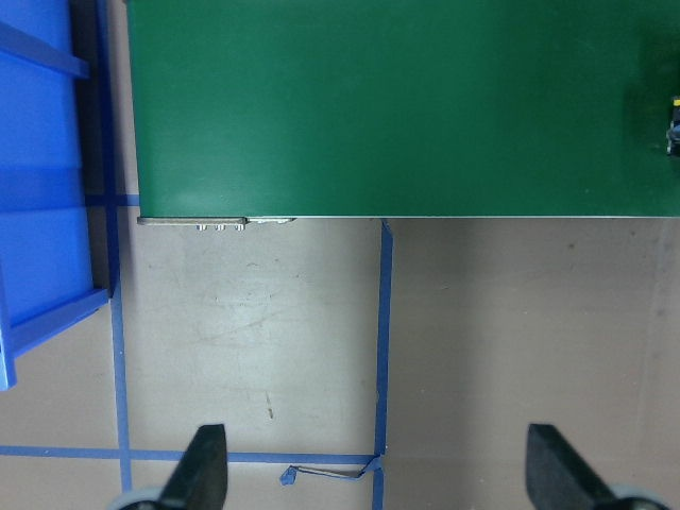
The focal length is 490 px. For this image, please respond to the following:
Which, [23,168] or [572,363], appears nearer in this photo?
[23,168]

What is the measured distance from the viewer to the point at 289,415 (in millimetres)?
455

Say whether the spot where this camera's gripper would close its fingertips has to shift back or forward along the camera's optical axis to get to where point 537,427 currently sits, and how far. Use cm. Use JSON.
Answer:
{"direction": "back", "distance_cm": 2.0}

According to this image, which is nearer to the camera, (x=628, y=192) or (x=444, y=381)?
(x=628, y=192)

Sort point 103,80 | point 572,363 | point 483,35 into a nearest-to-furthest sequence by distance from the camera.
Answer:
1. point 483,35
2. point 103,80
3. point 572,363

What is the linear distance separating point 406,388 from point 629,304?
0.693 ft

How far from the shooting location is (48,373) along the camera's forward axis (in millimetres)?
450

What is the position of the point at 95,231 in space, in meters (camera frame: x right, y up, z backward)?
(-0.216, 0.023, -0.429)

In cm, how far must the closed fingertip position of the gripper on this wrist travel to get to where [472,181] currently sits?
23.4

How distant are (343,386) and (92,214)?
268mm

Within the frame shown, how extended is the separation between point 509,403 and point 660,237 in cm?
19.6

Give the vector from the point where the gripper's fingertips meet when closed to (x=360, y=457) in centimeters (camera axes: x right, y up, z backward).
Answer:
(0.4, -13.0, -30.0)

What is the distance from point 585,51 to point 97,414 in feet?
1.65

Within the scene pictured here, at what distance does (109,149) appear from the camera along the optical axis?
1.372 ft

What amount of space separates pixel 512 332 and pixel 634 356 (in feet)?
0.37

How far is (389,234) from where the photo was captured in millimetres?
427

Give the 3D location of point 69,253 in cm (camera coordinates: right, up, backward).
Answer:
(-22.0, 0.3, -39.7)

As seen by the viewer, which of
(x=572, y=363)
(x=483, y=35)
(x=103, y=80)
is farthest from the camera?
(x=572, y=363)

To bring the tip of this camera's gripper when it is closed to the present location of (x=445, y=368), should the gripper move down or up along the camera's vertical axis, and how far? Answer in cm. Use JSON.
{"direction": "down", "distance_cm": 4.3}

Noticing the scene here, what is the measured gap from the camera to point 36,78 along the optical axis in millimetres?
351

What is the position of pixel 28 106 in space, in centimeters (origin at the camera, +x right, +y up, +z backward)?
(-22.0, 10.5, -34.2)

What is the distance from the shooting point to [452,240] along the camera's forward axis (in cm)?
42.8

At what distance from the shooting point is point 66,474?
46.6 cm

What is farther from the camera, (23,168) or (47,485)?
(47,485)

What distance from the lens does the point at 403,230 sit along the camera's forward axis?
1.400 ft

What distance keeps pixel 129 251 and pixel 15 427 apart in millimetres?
205

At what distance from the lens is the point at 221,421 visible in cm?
45.6
